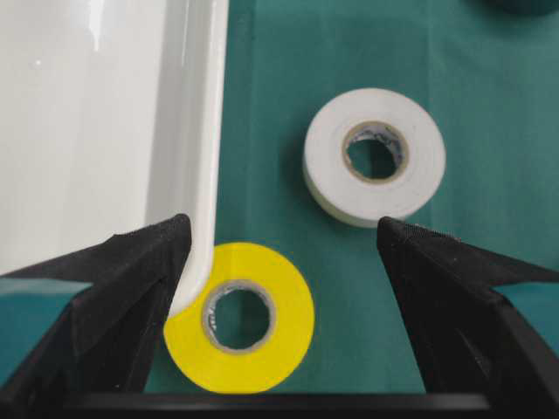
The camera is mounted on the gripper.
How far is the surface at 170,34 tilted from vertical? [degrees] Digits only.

90

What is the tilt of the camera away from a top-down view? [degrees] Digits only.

16

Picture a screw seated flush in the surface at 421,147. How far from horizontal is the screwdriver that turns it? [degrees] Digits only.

86

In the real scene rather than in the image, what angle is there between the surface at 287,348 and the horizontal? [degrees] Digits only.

4

